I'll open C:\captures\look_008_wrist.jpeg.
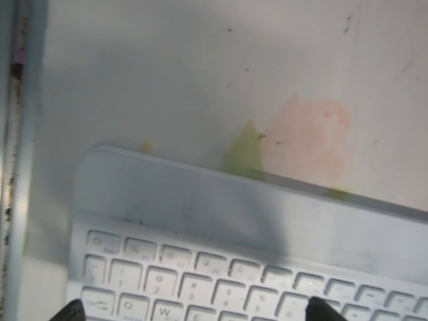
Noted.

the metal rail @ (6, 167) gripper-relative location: left: 12.7 centimetres; up: 2.4 centimetres; forward: 7.4 centimetres
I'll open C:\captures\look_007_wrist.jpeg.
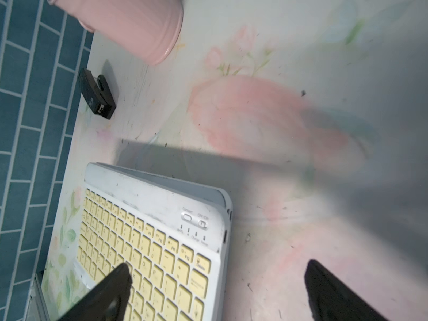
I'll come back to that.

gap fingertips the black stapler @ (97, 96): 33.2 centimetres
